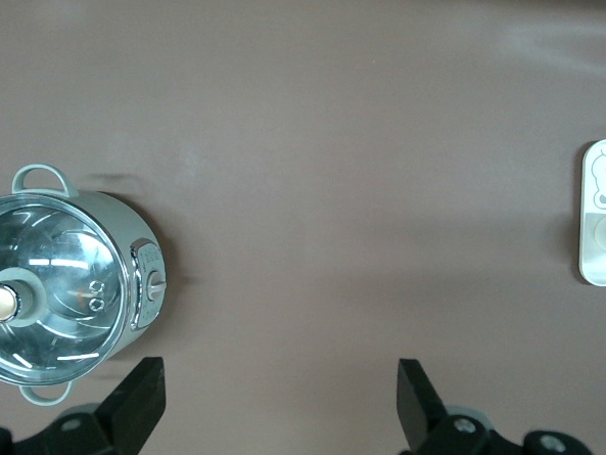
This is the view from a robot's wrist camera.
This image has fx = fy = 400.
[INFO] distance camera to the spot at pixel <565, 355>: 61 centimetres.
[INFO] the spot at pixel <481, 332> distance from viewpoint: 61 centimetres.
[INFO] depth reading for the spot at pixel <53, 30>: 59 centimetres.
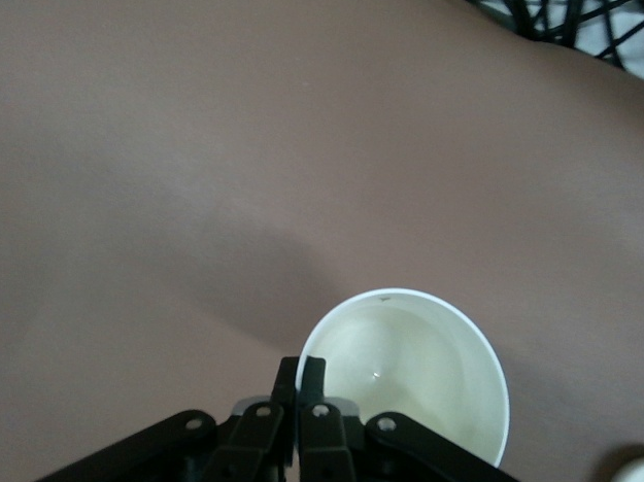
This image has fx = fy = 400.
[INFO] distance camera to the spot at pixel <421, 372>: 18 centimetres.
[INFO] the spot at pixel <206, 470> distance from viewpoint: 9 centimetres.
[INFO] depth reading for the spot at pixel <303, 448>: 9 centimetres.
